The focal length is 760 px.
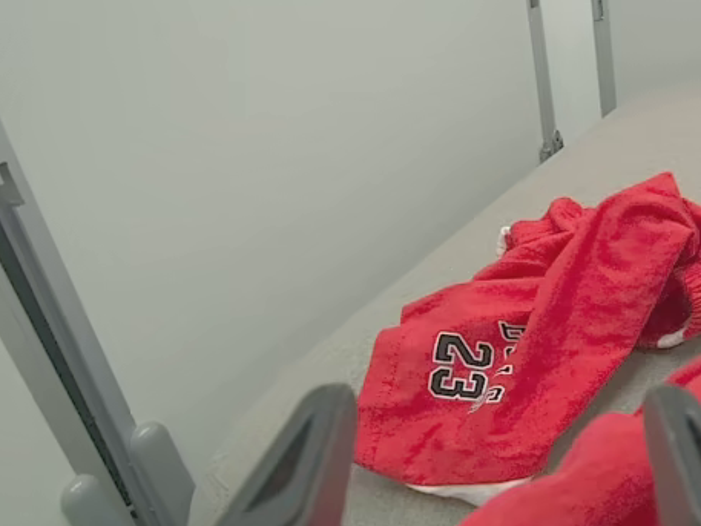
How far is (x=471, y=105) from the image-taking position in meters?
1.262

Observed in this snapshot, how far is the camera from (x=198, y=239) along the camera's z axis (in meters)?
0.815

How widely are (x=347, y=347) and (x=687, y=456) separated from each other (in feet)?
1.575

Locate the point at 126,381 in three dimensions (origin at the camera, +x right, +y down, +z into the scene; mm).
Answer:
(-202, 111, 748)

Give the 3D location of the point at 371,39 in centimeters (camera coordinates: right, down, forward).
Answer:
(3.4, -29.2, 104.3)

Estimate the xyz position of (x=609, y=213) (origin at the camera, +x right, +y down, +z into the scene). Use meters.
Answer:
(0.140, -0.028, 0.399)

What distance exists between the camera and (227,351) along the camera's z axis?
2.787ft

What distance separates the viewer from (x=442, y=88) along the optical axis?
1.188 metres

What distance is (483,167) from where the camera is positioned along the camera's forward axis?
1305 millimetres

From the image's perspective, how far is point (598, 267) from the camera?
391 mm

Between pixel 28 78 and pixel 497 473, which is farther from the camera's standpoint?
pixel 28 78

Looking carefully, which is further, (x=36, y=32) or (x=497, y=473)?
(x=36, y=32)

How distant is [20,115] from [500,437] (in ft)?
1.638

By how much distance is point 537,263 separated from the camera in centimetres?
41.9

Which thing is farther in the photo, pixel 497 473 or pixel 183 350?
pixel 183 350

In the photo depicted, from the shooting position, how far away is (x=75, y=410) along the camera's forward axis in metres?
0.711

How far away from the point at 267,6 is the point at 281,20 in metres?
0.022

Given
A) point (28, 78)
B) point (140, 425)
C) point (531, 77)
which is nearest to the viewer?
point (28, 78)

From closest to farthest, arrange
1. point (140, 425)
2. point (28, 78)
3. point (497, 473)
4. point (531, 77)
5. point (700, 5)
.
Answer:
1. point (497, 473)
2. point (28, 78)
3. point (140, 425)
4. point (700, 5)
5. point (531, 77)

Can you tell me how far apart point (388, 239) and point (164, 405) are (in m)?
0.416

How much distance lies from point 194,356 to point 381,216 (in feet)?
1.187

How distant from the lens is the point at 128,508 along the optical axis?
0.752 m

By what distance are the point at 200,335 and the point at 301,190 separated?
8.70 inches
